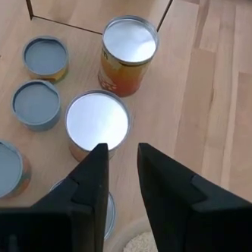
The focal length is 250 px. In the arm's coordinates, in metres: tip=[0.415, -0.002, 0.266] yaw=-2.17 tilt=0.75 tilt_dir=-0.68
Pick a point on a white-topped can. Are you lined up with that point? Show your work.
White-topped can: at (96, 121)
Spot straight below the gripper: (98, 197)
Gap right in the picture: about -0.009 m
Gap up in the picture: about 0.065 m
Picture right, in the arm's axes = (cos(yaw), sin(yaw)) = (cos(-2.17), sin(-2.17)) = (-0.564, -0.826)
Picture up, in the arm's axes = (-sin(yaw), cos(yaw)) = (0.826, -0.564)
Move = gap right * picture right + gap up * picture up = -0.009 * (-0.564, -0.826) + 0.065 * (0.826, -0.564) = (0.059, -0.029) m
Goal = tip + move = (0.415, -0.002) + (0.059, -0.029) = (0.474, -0.031) m
Distance to move = sqrt(0.059^2 + (-0.029)^2) = 0.066 m
Lined up (within 0.02 m)? 0.066 >= 0.02, so no
